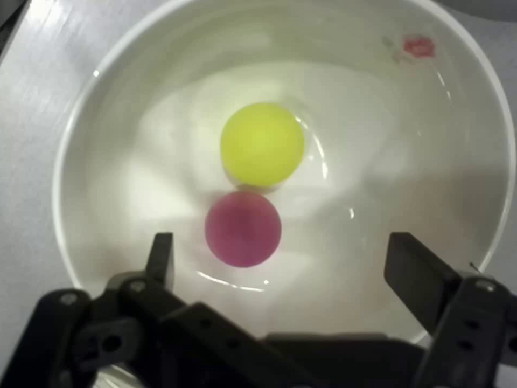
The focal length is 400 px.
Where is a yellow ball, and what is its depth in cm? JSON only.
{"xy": [262, 145], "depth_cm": 17.3}
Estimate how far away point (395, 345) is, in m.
0.094
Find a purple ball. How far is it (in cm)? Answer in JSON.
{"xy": [243, 229], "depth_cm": 19.8}
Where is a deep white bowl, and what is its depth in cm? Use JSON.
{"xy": [394, 108], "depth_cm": 17.9}
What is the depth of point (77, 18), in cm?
19.8
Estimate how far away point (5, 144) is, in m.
0.221
